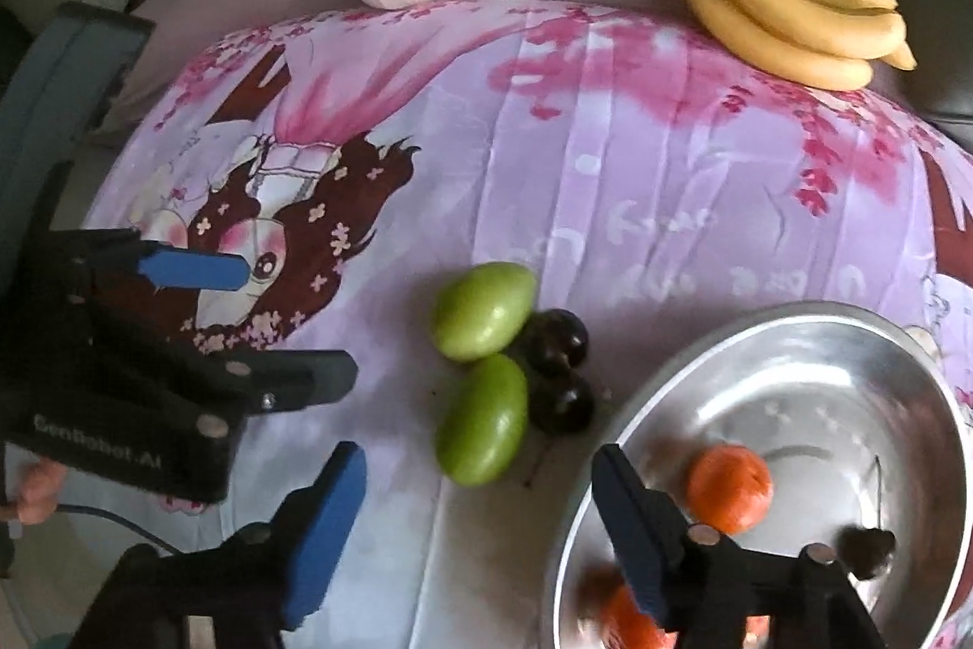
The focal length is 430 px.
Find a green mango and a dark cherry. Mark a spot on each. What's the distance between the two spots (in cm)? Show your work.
Green mango: pixel (479, 437), depth: about 16.7 cm
Dark cherry: pixel (553, 339), depth: about 17.9 cm
Gap across the image: about 5.0 cm
Depth gap = 17.9 - 16.7 = 1.2 cm
Total distance = sqrt(gap across the image^2 + depth gap^2) = sqrt(5.0^2 + 1.2^2) = 5.1 cm
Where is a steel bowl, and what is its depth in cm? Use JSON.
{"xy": [786, 405], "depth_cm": 16.0}
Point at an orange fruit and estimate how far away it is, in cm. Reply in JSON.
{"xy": [728, 478], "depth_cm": 13.5}
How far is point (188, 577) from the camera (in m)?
0.060
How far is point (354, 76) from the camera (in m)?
0.287
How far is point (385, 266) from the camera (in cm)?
22.9
